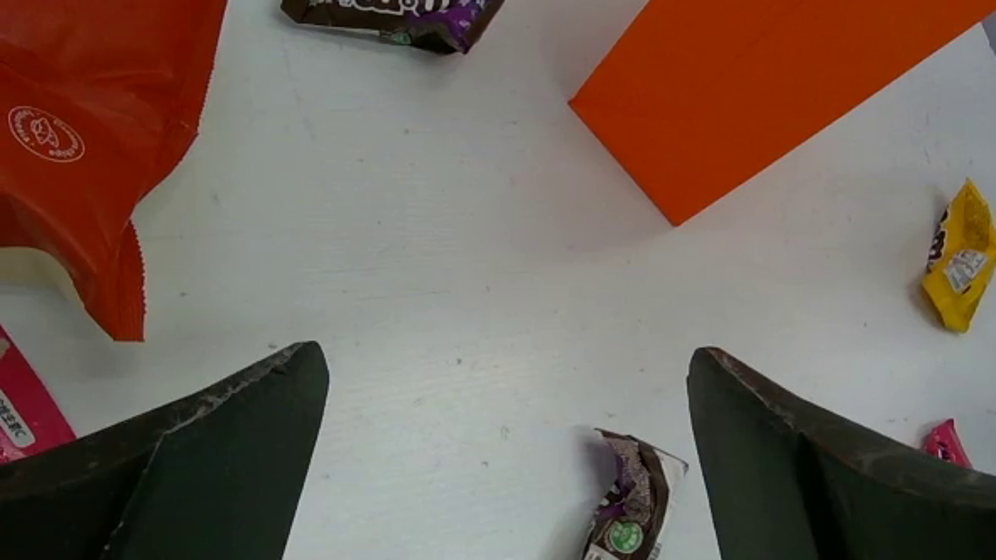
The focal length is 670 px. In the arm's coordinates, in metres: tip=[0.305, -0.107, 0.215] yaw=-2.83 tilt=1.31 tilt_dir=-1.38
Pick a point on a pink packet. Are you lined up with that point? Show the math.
Pink packet: at (36, 427)
Going straight down, the gripper lands at: (344, 466)
Gap right in the image ≈ -0.126 m
Gap up in the image ≈ 0.006 m
Image right, in the arm's axes = (cos(yaw), sin(yaw)) = (cos(-2.83), sin(-2.83)) = (-0.952, -0.307)
Image up, in the arm's axes = (-sin(yaw), cos(yaw)) = (0.307, -0.952)
Move = gap right × image right + gap up × image up = -0.126 × (-0.952, -0.307) + 0.006 × (0.307, -0.952) = (0.122, 0.033) m
New position = tip + move = (0.305, -0.107) + (0.122, 0.033) = (0.427, -0.074) m
Length of the move = √(0.122² + 0.033²) = 0.126 m
Lined up (within 0.02 m)? 0.126 ≥ 0.02, so no
